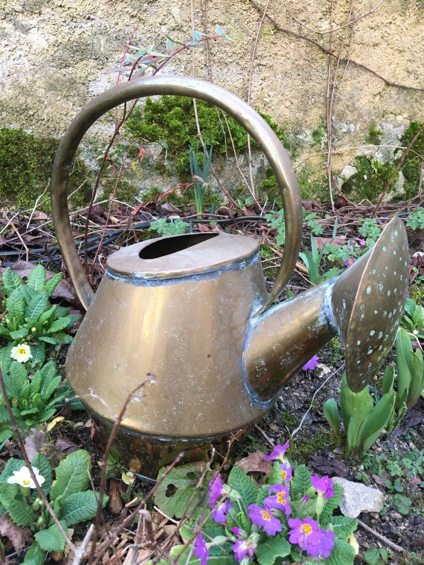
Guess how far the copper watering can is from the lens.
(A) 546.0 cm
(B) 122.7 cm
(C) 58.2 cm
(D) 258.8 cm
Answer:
(C) 58.2 cm
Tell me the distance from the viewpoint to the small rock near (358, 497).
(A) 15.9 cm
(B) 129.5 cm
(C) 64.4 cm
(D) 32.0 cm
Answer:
(C) 64.4 cm
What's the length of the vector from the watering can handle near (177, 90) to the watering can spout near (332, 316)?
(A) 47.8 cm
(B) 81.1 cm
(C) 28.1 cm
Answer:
(C) 28.1 cm
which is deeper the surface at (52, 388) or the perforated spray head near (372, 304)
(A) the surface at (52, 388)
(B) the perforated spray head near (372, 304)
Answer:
(A) the surface at (52, 388)
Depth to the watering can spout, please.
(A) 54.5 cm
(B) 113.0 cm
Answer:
(A) 54.5 cm
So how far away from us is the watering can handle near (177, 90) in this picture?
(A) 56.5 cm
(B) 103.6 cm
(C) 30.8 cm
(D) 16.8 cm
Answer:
(A) 56.5 cm
